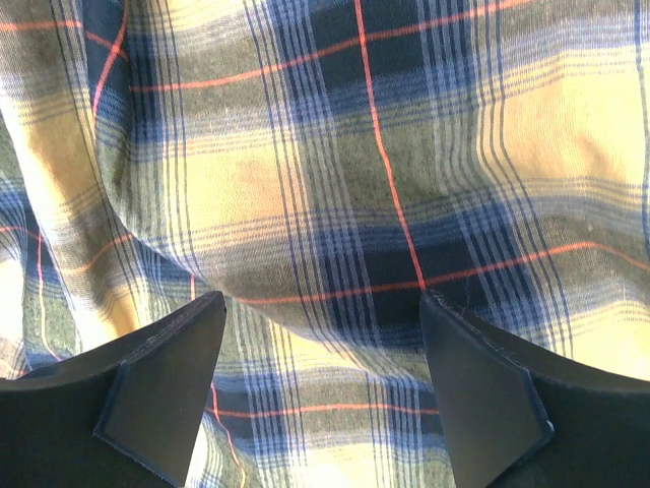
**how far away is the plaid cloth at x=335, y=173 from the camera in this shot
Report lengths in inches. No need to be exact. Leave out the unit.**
7

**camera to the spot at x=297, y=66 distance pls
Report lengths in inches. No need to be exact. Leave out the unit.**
6

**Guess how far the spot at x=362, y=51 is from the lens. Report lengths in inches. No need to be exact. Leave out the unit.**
6

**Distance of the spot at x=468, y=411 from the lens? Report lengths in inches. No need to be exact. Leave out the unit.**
4

